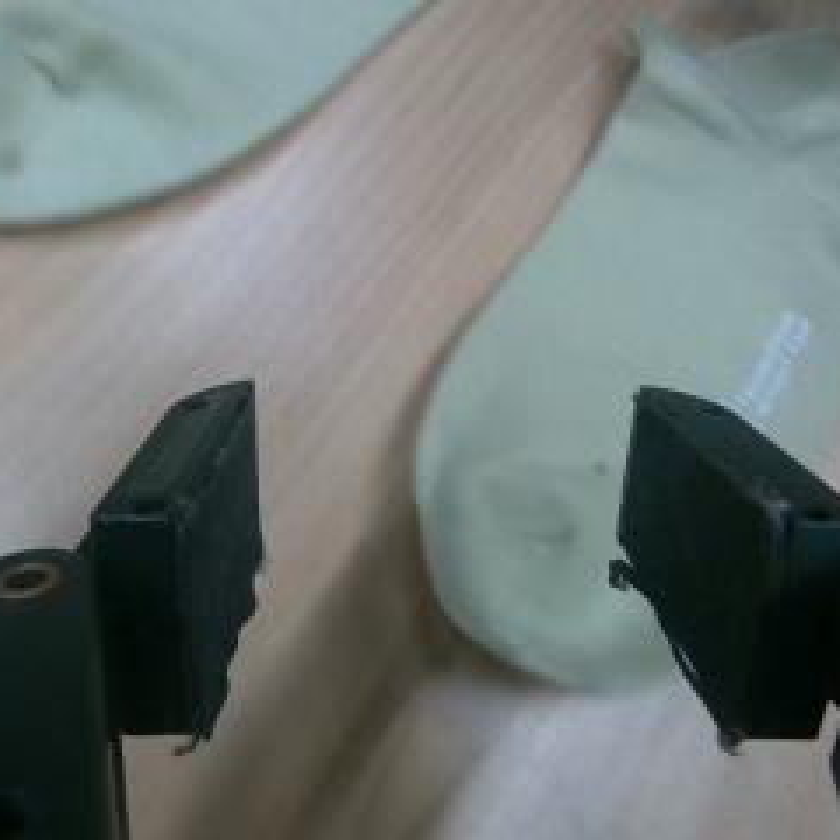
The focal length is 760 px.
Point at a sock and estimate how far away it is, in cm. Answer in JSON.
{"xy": [775, 194], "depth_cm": 18.7}
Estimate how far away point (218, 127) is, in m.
0.174
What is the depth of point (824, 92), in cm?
20.1
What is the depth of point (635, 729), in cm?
13.7
